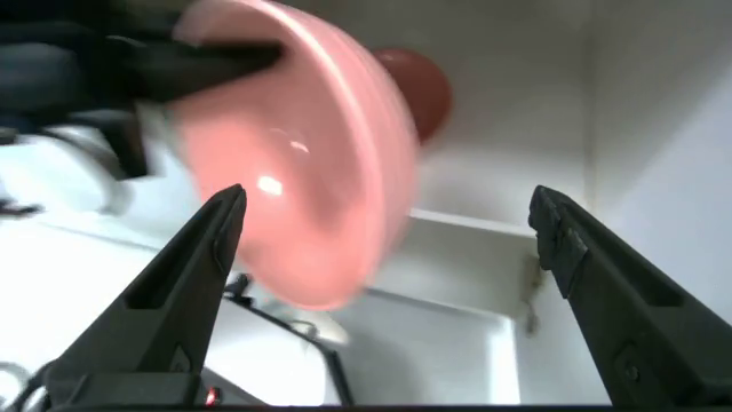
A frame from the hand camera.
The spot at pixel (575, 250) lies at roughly 96 mm from the camera.
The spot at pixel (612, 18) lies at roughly 290 mm from the camera.
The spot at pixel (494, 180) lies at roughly 328 mm from the camera.
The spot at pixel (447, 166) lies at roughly 343 mm from the camera.
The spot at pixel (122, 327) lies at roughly 67 mm from the camera.
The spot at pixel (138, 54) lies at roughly 159 mm from the camera.
